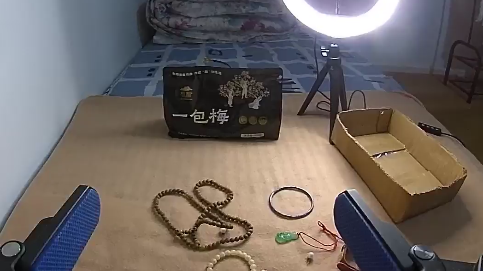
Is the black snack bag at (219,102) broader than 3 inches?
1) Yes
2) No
1
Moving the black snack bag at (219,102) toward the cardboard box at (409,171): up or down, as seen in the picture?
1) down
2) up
1
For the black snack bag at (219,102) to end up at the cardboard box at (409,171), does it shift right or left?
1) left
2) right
2
